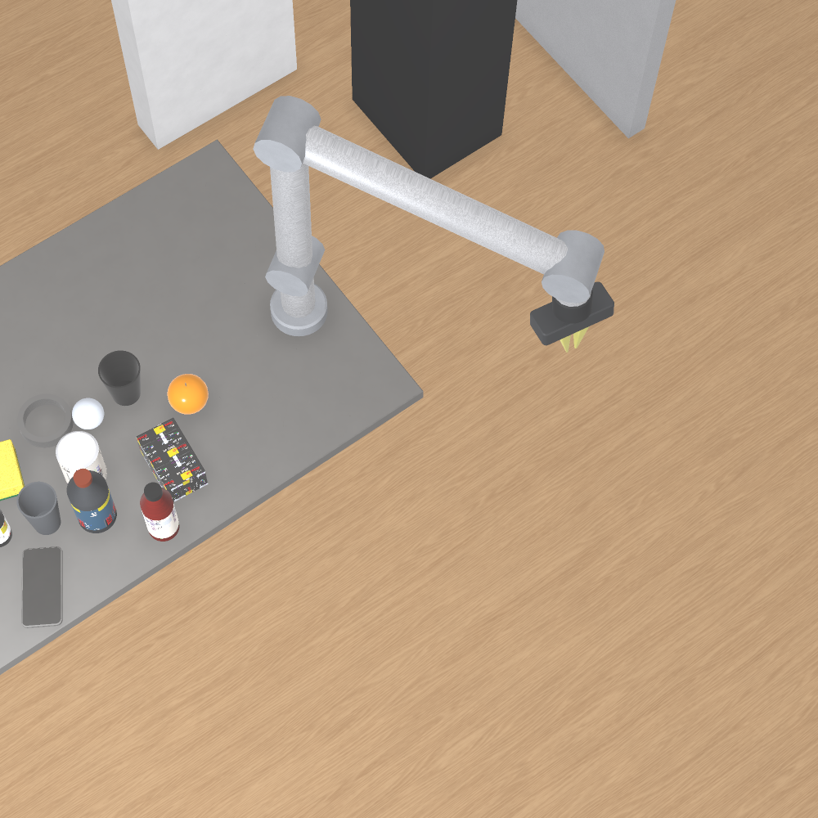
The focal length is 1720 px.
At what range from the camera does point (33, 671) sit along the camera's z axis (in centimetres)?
378.6

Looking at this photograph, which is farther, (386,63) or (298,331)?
(386,63)

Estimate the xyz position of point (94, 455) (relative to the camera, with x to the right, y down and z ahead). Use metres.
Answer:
(-0.541, 0.079, 2.953)

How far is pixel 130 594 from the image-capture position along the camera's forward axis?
3.87m

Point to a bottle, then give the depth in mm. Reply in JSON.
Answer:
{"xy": [159, 512], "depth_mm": 2895}

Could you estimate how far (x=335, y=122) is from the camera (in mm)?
4427

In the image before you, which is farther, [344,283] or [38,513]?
[344,283]

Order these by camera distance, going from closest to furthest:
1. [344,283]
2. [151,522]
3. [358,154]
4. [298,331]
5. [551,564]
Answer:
[358,154] → [151,522] → [298,331] → [551,564] → [344,283]

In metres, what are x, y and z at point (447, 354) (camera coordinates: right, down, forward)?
(0.094, -0.131, 4.143)

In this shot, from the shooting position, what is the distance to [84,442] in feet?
9.72

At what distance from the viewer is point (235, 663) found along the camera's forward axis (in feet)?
12.47

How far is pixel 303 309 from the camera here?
3.13 meters

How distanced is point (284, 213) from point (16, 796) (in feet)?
5.09

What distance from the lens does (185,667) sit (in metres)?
3.80

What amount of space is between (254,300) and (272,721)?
103.3 centimetres

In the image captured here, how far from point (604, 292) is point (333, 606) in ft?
4.17

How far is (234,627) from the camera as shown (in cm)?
383.7

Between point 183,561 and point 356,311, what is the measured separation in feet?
3.17
